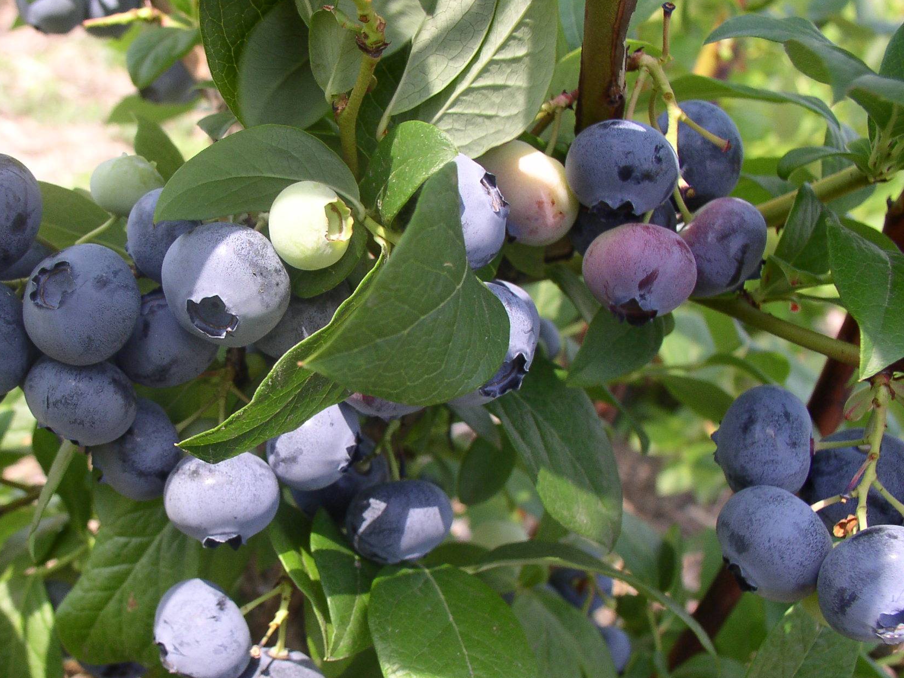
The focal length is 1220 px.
Question: How wide is the blueberry @ [226, 283], for grasping purposes? Tell me briefly.
Answer: roughly 1.6 centimeters

Question: Measure the width of the pale green berry @ [309, 225] from the image. Tell me briefly.
Answer: 1.1 centimeters or so.

Question: Estimate how far from the lens the pale green berry @ [309, 225] is. Answer in a sentence.
Answer: That's 14.9 centimeters.

